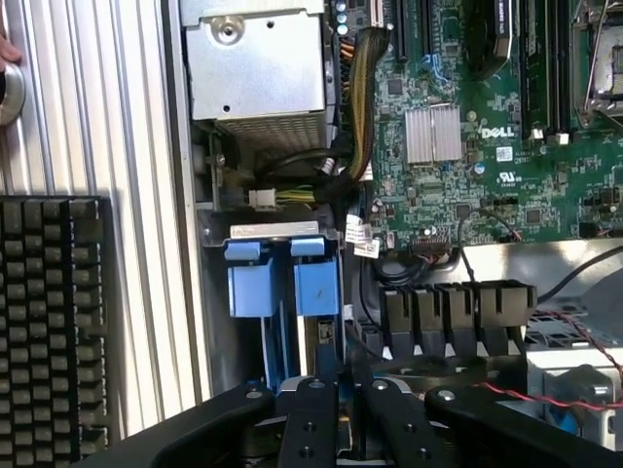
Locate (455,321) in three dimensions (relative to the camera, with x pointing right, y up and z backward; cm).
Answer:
(9.6, -5.5, -25.5)

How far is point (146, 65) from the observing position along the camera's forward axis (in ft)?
1.15

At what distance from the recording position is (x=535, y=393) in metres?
0.25

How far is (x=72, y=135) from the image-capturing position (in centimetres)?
35.8

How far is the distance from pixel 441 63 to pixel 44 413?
0.46 metres

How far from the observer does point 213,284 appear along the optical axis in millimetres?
201

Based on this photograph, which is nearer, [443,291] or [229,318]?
[229,318]

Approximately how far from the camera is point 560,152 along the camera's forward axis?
316 mm

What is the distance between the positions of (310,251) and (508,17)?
0.20m

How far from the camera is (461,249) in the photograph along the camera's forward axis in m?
0.30

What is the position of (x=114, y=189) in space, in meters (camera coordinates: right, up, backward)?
(-0.186, 0.046, -0.361)

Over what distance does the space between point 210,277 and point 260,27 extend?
123 millimetres

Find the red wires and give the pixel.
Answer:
(589, 337)

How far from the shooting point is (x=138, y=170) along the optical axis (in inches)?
14.14

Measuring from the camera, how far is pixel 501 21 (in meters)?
0.24

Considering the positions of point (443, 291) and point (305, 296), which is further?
point (443, 291)

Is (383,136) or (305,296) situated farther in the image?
(383,136)

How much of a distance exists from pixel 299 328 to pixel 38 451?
0.32 metres
